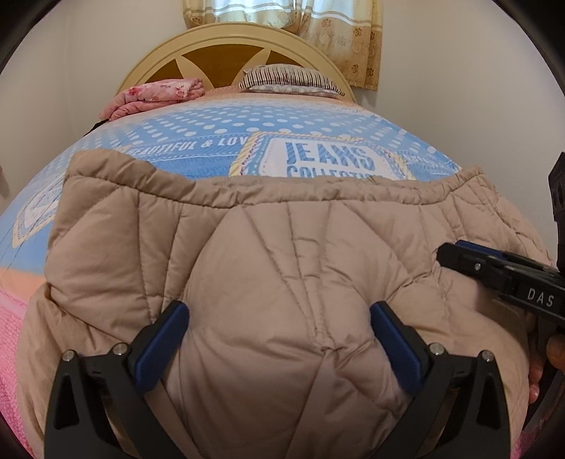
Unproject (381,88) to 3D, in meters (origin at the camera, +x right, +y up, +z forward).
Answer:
(0.862, 1.263, 1.289)

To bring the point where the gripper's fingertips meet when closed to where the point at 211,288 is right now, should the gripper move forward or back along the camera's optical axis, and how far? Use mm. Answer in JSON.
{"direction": "back", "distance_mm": 26}

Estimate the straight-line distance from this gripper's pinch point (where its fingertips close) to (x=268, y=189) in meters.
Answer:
0.072

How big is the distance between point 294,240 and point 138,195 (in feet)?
0.332

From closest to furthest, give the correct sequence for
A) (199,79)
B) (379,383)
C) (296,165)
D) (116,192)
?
(379,383) → (116,192) → (296,165) → (199,79)

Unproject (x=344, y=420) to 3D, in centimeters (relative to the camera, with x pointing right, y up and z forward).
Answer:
(2.8, -7.4, 6.2)

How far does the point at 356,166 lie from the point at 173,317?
32.8cm

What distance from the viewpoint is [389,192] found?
0.162m

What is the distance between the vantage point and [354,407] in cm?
6.6

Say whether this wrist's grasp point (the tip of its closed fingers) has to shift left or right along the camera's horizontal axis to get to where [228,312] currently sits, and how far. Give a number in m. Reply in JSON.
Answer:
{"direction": "left", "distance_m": 0.022}

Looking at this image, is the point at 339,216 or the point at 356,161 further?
the point at 356,161

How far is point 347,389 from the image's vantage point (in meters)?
0.072

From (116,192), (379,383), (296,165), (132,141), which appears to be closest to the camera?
(379,383)

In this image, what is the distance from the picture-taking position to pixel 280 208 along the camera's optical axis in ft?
0.446

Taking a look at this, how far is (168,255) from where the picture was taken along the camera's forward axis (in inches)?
4.55

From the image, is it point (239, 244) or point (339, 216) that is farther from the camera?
point (339, 216)

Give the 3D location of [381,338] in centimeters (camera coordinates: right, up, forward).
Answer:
(4.9, -4.6, 8.6)

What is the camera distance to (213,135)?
385 millimetres

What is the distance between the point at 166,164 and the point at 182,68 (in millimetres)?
1401

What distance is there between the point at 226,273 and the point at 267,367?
1.99 inches

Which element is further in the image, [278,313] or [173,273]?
[173,273]

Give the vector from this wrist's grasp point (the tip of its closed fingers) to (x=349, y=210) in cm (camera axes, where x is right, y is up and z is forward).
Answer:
(5.1, 5.6, 1.2)

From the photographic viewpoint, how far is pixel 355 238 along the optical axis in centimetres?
12.7

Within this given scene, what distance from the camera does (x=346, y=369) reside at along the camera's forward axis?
0.075 m

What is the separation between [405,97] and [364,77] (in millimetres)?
474

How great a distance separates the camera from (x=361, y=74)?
1174mm

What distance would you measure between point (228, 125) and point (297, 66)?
110.7cm
